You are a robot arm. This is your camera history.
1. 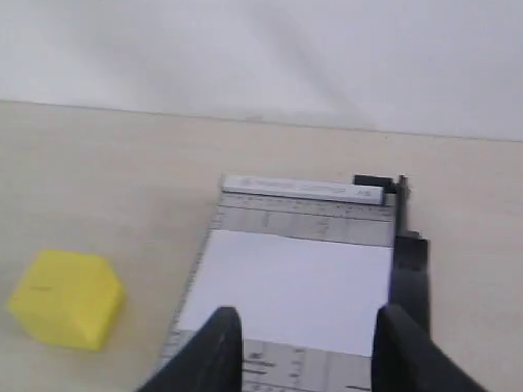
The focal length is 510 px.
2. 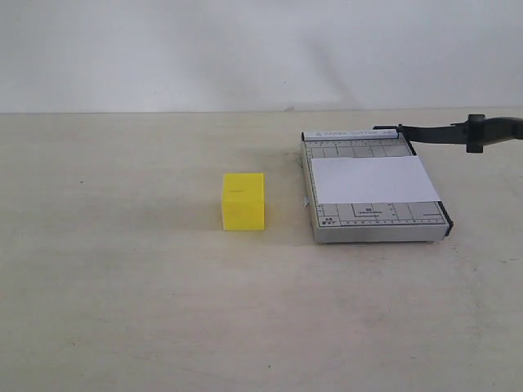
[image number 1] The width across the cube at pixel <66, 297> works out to 8.5 centimeters.
